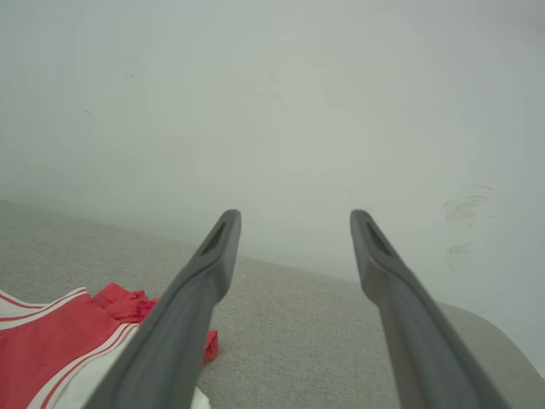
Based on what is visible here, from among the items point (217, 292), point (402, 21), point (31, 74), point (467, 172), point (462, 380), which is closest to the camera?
point (462, 380)

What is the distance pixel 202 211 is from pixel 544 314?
0.820 meters

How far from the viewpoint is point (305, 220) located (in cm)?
61.2

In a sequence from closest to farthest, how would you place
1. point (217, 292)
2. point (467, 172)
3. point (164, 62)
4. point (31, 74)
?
point (217, 292)
point (467, 172)
point (164, 62)
point (31, 74)

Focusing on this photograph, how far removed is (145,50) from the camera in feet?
1.851

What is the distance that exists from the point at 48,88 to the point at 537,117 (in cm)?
100.5

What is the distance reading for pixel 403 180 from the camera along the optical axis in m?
0.543

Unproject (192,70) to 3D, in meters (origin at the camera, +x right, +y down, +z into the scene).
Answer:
(-0.158, -0.268, 0.558)

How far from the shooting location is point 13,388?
0.692 ft

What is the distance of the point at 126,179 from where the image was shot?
2.160 ft

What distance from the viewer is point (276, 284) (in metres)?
0.399

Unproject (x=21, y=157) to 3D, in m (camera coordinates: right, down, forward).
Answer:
(-0.612, -0.116, 0.697)

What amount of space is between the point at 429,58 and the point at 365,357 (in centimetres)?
49.8

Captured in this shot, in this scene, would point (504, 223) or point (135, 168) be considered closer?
point (504, 223)

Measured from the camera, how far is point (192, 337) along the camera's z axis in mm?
69

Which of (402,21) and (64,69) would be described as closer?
(402,21)

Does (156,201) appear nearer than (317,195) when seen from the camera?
No

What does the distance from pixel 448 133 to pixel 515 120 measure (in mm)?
121

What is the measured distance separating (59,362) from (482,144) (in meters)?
0.676

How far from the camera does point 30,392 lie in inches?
8.09

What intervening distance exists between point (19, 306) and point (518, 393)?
0.547m

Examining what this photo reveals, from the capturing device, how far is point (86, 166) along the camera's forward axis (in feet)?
2.195

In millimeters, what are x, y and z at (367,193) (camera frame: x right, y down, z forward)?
(200, -22, 567)
